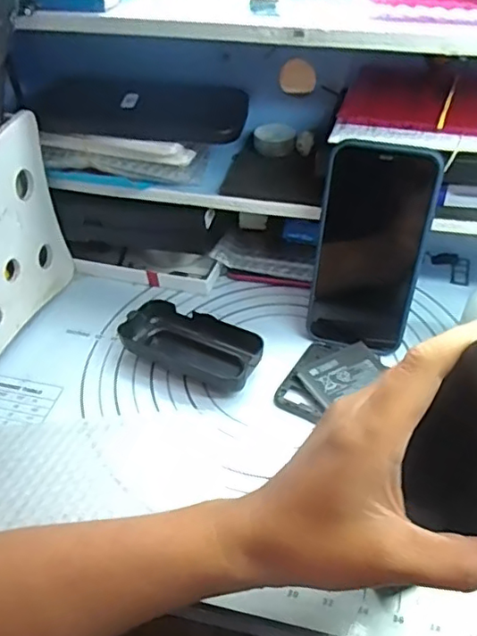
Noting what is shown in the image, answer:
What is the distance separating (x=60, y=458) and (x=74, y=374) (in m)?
0.087

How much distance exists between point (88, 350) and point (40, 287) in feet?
0.234

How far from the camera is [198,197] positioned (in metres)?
0.467

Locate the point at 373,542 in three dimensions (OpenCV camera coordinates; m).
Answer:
(0.055, 0.092, 0.223)

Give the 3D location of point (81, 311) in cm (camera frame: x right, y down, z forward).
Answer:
(-13.2, -0.2, 49.3)

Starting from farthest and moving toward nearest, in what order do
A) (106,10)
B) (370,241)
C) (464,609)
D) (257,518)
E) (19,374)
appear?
(370,241) > (19,374) > (106,10) > (464,609) > (257,518)

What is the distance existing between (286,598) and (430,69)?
0.388m

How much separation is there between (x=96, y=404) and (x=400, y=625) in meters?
0.252

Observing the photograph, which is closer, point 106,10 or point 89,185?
point 106,10

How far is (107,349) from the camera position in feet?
1.532

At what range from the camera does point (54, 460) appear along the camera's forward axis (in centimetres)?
37.1

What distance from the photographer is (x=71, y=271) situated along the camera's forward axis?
52.9 centimetres

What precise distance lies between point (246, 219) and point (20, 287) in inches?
8.05

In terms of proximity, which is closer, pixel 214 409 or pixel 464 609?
pixel 464 609

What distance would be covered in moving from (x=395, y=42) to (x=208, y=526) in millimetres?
295

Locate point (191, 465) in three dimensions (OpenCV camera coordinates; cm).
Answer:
(-3.2, 10.0, 37.5)

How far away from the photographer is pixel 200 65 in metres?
0.491

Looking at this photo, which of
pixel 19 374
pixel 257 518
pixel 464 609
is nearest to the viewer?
pixel 257 518

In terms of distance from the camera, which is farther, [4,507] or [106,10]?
[106,10]

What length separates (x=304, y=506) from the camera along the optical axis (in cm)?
23.7

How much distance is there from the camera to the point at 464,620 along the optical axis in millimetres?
293

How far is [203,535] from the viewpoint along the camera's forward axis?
0.864 ft

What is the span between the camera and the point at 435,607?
0.985ft
